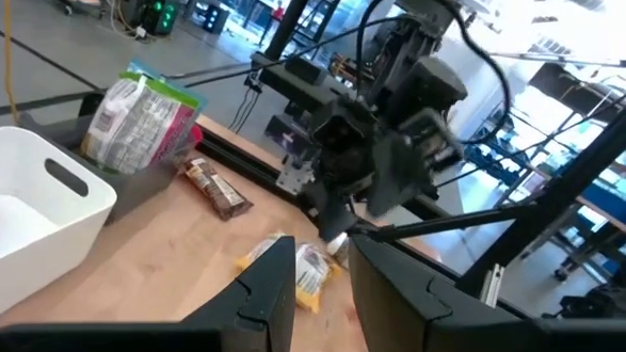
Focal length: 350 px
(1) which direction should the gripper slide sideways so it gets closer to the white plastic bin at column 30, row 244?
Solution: left
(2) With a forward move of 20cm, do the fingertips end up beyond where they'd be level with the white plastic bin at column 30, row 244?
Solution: yes
